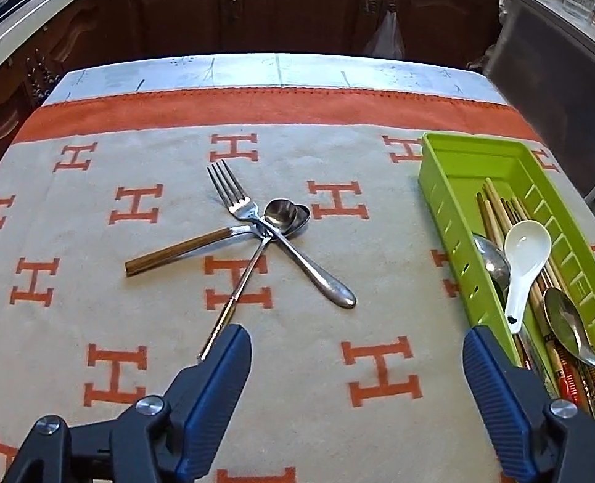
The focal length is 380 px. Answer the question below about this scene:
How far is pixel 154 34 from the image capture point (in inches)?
33.63

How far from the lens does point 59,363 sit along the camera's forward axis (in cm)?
21.7

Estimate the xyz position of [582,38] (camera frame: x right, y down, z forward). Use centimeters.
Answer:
(58.9, -44.2, 55.2)

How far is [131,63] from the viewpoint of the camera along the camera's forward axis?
477mm

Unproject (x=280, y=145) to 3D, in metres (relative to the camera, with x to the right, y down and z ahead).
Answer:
(-0.018, -0.093, 0.360)

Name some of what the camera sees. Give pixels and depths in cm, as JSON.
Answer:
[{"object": "green tray", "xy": [454, 163], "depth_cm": 33.5}, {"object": "fork", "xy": [232, 195], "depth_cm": 31.5}, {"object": "cloth", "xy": [47, 212], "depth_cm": 29.7}, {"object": "white ceramic spoon", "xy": [525, 259], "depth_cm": 26.4}]

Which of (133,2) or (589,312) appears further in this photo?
(133,2)

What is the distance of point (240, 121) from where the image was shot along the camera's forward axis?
38.2cm

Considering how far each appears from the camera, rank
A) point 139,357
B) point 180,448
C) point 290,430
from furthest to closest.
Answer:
point 139,357
point 290,430
point 180,448

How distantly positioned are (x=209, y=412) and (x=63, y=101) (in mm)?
485

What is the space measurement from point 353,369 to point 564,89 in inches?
32.75

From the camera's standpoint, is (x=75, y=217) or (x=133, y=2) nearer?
(x=75, y=217)

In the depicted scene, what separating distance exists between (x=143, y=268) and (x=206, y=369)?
0.624ft

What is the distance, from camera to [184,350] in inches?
9.15

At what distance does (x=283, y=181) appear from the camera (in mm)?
328

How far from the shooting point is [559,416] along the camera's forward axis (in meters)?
0.064

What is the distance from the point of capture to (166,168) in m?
0.334

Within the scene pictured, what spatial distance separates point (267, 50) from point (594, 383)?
3.330 ft
